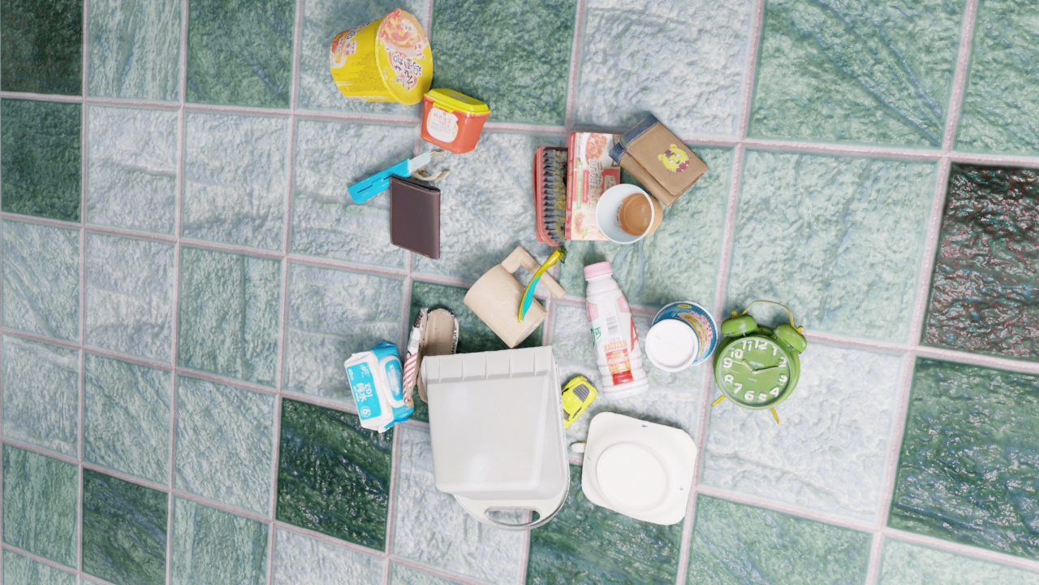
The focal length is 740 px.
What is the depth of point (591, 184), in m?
1.060
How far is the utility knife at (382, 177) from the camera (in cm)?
119.7
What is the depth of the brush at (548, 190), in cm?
110.4
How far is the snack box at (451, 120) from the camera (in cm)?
113.9
